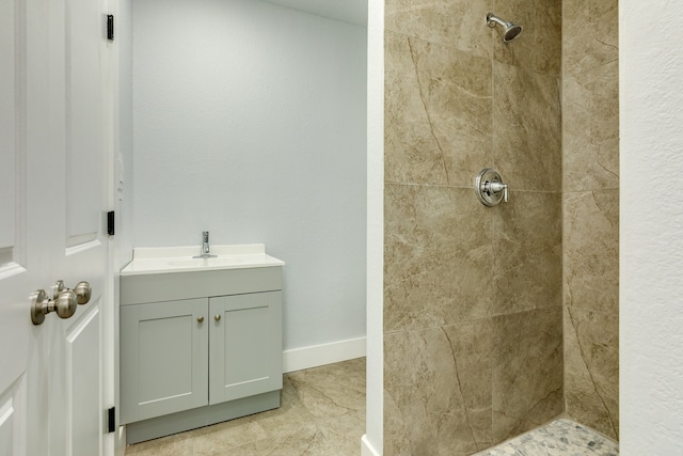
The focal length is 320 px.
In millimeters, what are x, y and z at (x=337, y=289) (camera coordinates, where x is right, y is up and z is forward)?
(-30, -498, 2607)

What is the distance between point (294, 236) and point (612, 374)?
1.97m

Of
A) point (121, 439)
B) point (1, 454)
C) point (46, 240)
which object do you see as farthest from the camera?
point (121, 439)

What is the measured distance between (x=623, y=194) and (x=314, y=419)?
1852 millimetres

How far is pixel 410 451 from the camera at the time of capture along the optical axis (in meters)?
1.28

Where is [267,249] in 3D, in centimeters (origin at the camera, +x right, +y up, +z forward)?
(-54, -16, 236)

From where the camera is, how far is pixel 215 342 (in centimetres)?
175

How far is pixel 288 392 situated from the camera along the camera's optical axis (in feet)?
6.95

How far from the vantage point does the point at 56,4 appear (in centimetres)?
72

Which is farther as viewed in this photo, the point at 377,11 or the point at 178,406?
the point at 178,406

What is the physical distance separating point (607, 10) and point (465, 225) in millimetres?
1231

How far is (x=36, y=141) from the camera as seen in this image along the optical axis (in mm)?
616

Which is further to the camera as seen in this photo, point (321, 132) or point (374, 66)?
point (321, 132)

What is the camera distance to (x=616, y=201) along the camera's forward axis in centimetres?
148

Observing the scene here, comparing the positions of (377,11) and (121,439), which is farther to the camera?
(121,439)

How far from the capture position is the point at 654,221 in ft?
1.44

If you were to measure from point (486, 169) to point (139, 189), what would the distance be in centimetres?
197

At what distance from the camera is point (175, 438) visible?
1.69 m

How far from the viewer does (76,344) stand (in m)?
0.87

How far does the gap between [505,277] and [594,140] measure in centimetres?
80

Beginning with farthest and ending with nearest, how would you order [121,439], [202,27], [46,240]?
1. [202,27]
2. [121,439]
3. [46,240]

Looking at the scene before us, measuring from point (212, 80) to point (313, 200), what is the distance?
3.49 feet

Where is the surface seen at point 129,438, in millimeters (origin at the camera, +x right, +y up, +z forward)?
(-1071, -1063, 1638)
